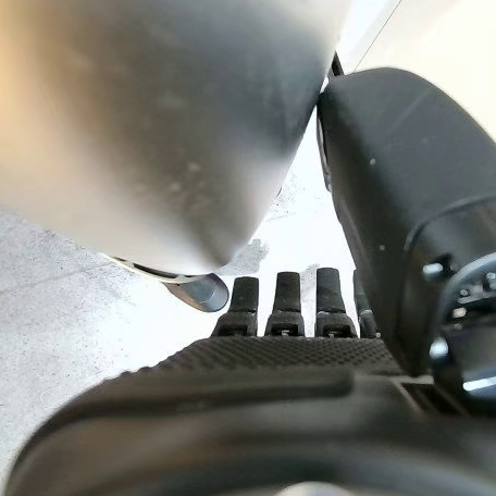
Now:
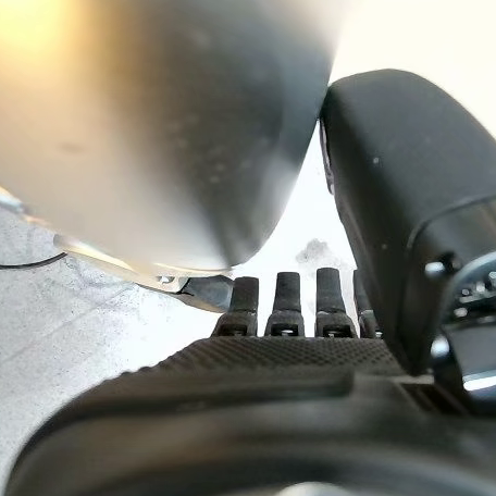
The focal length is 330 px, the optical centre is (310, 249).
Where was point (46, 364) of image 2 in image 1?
[20, 312]
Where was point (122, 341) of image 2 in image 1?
[99, 310]
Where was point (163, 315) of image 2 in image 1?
[146, 297]
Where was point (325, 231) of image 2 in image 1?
[330, 258]
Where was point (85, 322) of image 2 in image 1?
[70, 282]
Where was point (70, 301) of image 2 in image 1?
[63, 258]
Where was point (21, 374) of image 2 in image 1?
out of view
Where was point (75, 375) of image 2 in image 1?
[44, 331]
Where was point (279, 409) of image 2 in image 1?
on the gripper
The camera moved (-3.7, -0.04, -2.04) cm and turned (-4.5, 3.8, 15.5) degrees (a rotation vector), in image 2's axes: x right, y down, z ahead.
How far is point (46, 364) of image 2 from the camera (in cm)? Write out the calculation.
In image 1: (20, 312)
Lens distortion: small
Without the rotation = (20, 312) rotated by (4.5, -3.8, -15.5) degrees = (12, 369)
Parallax in x = 12 − 46 = -34 px
Pixels from centre = 12 − 310 = -298 px
Depth = (focal length × move right − pixels from centre × move ahead) ÷ parallax = (330 × (-3.7) − (-298) × (-2.04)) ÷ (-34) = (-1221 − 607.92) ÷ (-34) = -1828.92 ÷ (-34) = 53.8 cm
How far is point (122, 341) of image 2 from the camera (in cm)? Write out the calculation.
In image 1: (99, 310)
Lens distortion: small
Without the rotation = (99, 310) rotated by (4.5, -3.8, -15.5) degrees = (93, 344)
Parallax in x = 93 − 122 = -29 px
Pixels from centre = 93 − 310 = -217 px
Depth = (focal length × move right − pixels from centre × move ahead) ÷ parallax = (330 × (-3.7) − (-217) × (-2.04)) ÷ (-29) = (-1221 − 442.68) ÷ (-29) = -1663.68 ÷ (-29) = 57.4 cm
